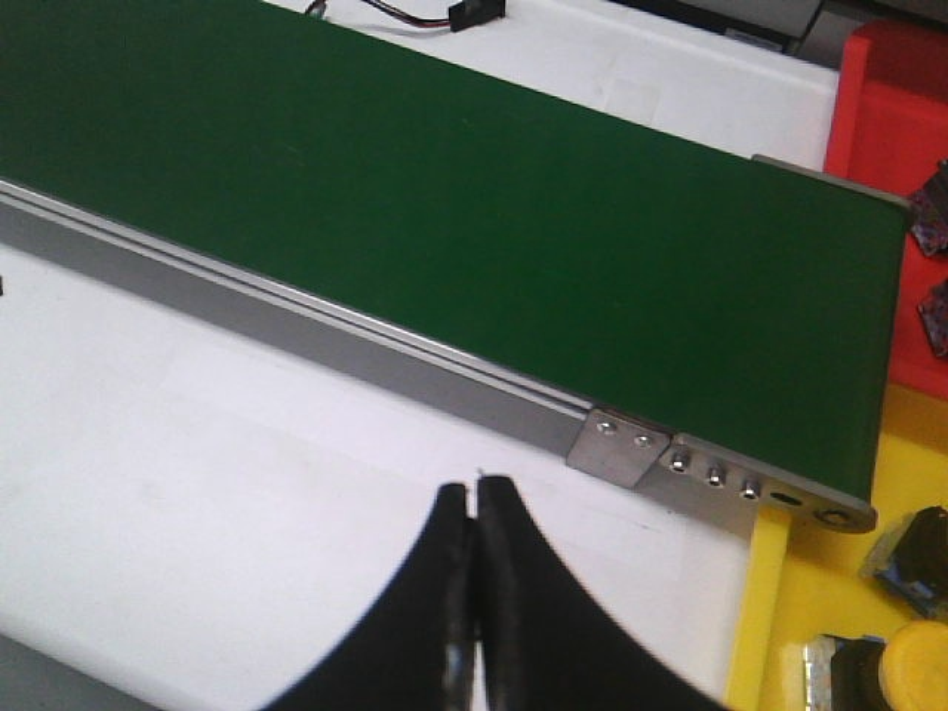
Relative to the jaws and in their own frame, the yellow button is 14.4 cm to the right, 11.7 cm down and 9.3 cm forward.
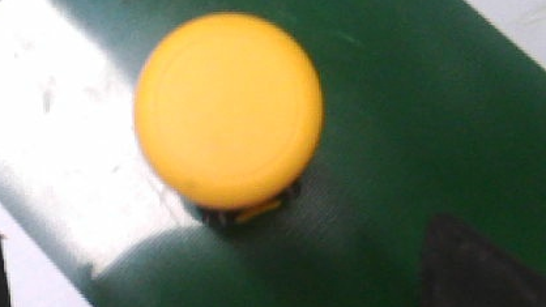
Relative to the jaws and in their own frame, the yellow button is 0.1 cm to the right, 2.7 cm up and 1.5 cm forward.
